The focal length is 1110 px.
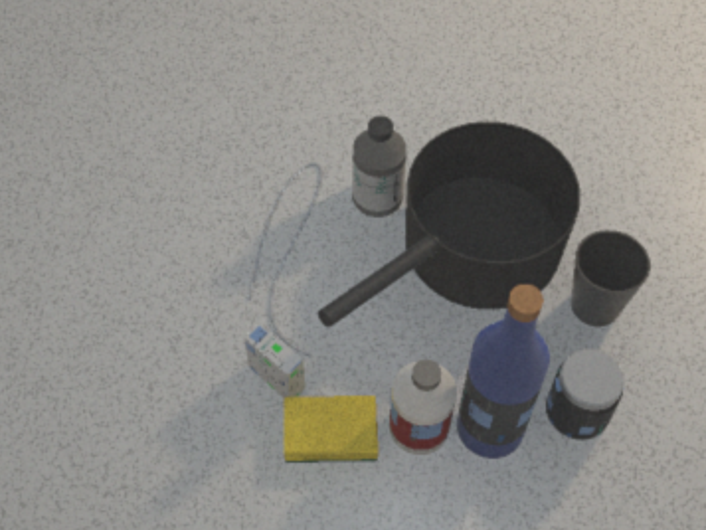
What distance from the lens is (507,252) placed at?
1.39 meters

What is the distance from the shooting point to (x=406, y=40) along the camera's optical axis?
157.2 centimetres

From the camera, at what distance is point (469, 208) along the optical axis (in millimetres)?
1424

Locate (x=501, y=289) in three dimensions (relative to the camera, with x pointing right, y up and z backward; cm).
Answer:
(17.2, -2.8, -131.1)

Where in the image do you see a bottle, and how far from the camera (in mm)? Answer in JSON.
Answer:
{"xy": [503, 378], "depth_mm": 1094}

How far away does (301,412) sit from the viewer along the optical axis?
125.5 cm

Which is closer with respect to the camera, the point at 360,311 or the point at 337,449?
the point at 337,449

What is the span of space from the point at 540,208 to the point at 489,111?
0.549ft

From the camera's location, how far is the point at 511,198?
1.43 meters

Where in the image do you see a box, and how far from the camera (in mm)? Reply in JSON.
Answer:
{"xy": [275, 362], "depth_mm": 1230}

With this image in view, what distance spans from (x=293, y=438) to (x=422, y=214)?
0.35 meters

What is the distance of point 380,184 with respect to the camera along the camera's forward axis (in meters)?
1.36

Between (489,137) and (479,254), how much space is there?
14.4 centimetres

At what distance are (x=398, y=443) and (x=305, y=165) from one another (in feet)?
1.31

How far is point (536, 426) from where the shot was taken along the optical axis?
128.1 centimetres

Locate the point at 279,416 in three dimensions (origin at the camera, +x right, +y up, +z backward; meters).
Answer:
(-0.084, -0.173, -1.283)

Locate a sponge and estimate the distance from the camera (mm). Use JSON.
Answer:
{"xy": [329, 430], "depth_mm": 1245}

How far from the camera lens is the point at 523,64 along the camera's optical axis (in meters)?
1.55
